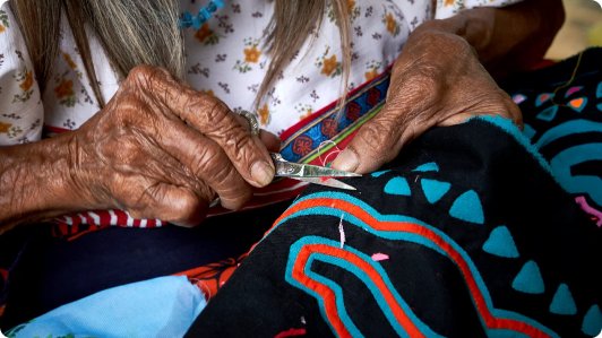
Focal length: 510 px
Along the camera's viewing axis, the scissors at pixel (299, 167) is 12 inches out.
